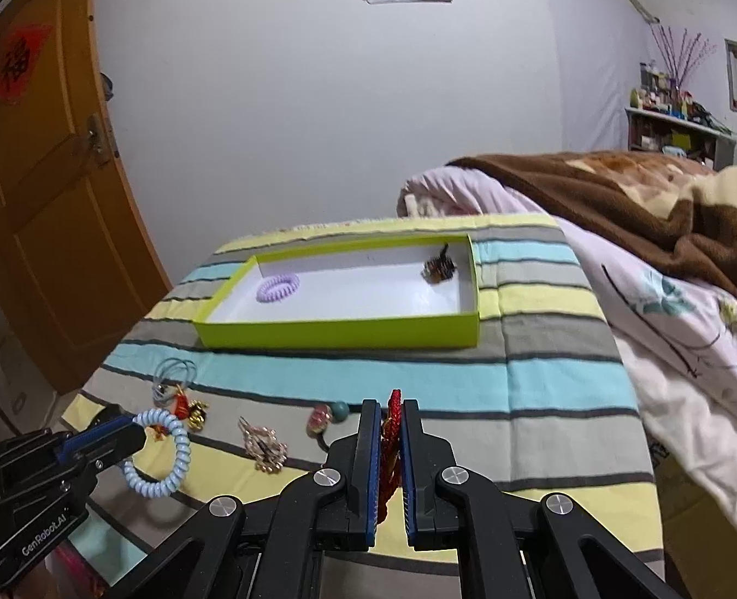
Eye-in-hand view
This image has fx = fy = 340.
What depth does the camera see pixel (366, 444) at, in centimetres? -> Approximately 8.7 centimetres
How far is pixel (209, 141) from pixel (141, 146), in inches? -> Approximately 11.9 inches
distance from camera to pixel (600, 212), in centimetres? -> Approximately 51.5 centimetres
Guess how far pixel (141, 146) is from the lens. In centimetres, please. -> Approximately 102.9 centimetres
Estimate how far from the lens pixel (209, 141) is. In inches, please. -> Approximately 44.0 inches
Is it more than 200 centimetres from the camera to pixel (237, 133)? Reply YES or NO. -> NO
